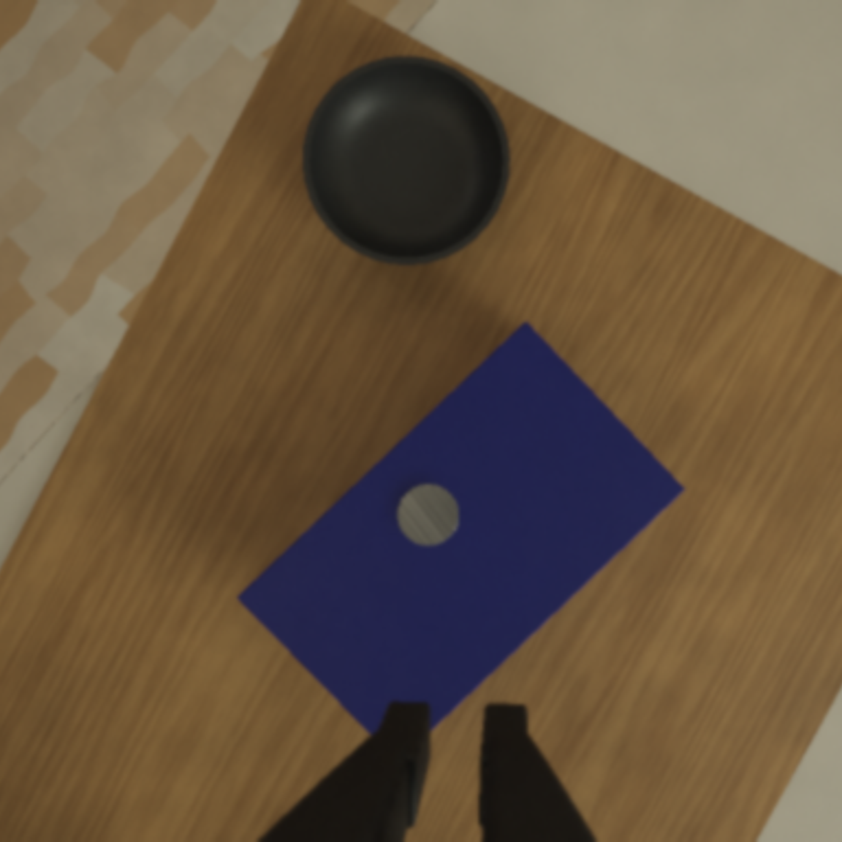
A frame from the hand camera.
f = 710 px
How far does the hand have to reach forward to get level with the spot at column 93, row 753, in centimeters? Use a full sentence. The along-axis distance from the fingertips to the spot at column 93, row 753 works out to 17.4 cm.
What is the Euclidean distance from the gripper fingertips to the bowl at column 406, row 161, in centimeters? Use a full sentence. Right now, the bowl at column 406, row 161 is 24.5 cm from the gripper tips.
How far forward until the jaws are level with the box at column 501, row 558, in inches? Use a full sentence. Ignoring sideways offset, the box at column 501, row 558 is ahead of the fingertips along the gripper's pointing direction by 5.7 in.
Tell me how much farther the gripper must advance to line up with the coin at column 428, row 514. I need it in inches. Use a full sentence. The coin at column 428, row 514 lies ahead of the gripper tips, along the gripper axis, by 5.5 in.
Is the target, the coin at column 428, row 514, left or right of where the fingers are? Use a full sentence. With respect to the fingers, the coin at column 428, row 514 is located on the left.
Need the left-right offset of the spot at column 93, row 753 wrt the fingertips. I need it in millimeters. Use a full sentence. For the fingers to line up with the spot at column 93, row 753, the hand should shift 176 mm left.
